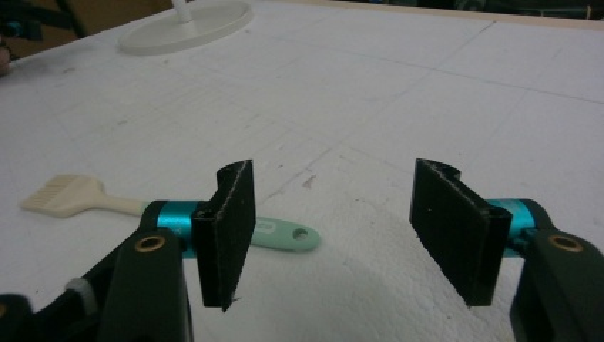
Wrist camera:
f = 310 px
(1) Check the photo: how much farther is the brush located at (x=281, y=235) than point (x=200, y=241), in cm? Return JSON.
Solution: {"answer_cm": 8.2}
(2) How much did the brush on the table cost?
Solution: I can't tell the brush's price from a photo.
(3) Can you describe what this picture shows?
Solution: A gripper's two dark jaws are open above a white surface, with a pale brush with a mint-green handle lying behind the left jaw and a round white base farther back.
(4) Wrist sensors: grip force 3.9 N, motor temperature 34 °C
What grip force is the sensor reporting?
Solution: 3.9 N
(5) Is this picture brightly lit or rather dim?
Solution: Rather dim
